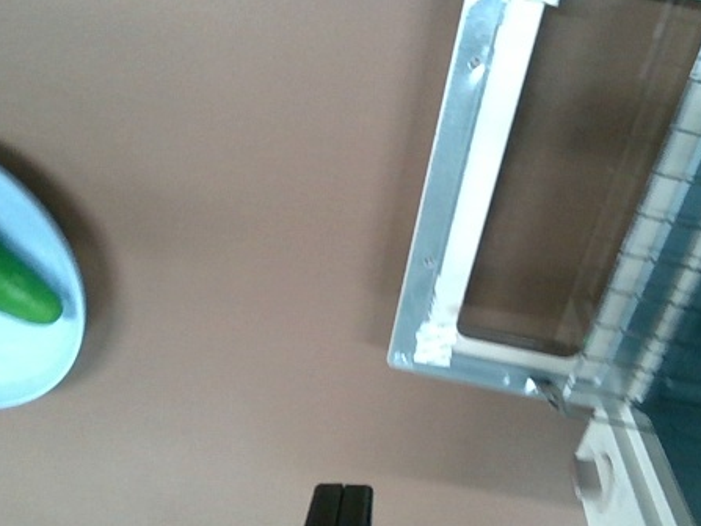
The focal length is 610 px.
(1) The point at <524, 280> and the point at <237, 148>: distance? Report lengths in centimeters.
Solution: ~21.4 centimetres
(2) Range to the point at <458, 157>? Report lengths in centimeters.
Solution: ~35.5 centimetres
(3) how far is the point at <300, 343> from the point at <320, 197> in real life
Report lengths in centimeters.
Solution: ~11.9 centimetres
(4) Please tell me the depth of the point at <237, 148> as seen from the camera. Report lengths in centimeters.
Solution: ~40.2 centimetres
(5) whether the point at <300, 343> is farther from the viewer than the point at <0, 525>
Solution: no
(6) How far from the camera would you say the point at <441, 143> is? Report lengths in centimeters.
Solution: ~35.2 centimetres
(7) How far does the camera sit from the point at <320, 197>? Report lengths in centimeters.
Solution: ~41.0 centimetres
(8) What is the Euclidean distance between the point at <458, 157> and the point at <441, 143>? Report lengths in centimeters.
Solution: ~1.3 centimetres
